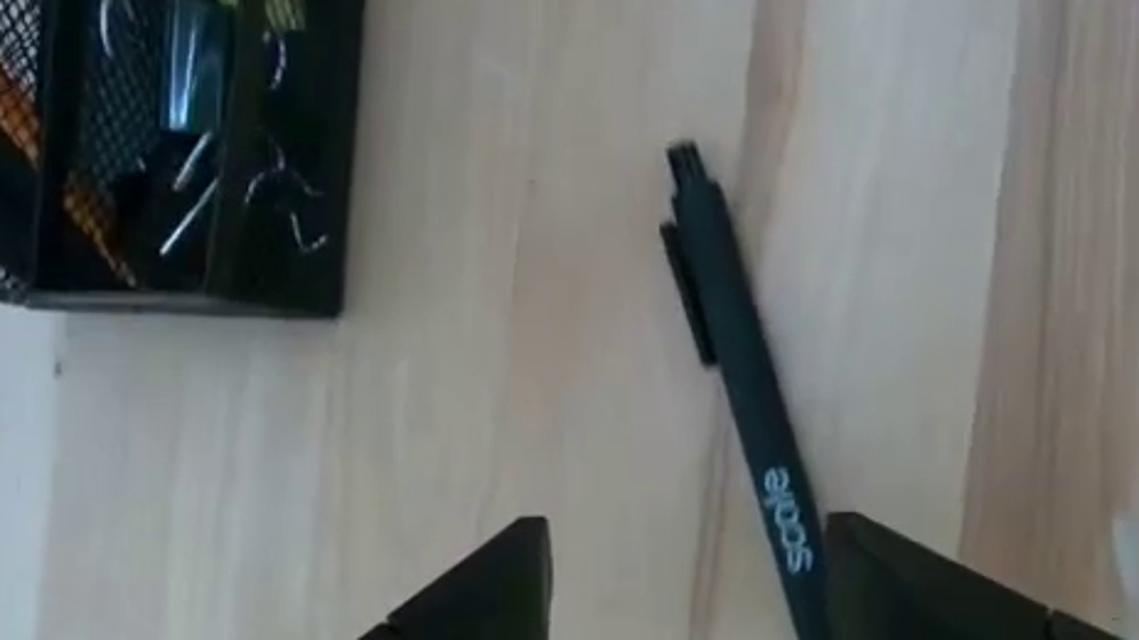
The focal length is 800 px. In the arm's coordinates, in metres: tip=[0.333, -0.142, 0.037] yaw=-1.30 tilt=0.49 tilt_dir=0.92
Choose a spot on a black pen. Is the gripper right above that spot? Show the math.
Black pen: at (744, 419)
Spot straight below the gripper: (734, 511)
Gap right in the picture ≈ 0.002 m
Gap up in the picture ≈ 0.017 m
Picture right, in the arm's axes = (cos(yaw), sin(yaw)) = (cos(-1.30), sin(-1.30)) = (0.267, -0.964)
Picture up, in the arm's axes = (-sin(yaw), cos(yaw)) = (0.964, 0.267)
Move = gap right * picture right + gap up * picture up = 0.002 * (0.267, -0.964) + 0.017 * (0.964, 0.267) = (0.017, 0.003) m
New position = tip + move = (0.333, -0.142) + (0.017, 0.003) = (0.350, -0.139) m
Length of the move = sqrt(0.017^2 + 0.003^2) = 0.017 m
Lined up (within 0.02 m)? 0.017 < 0.02, so yes
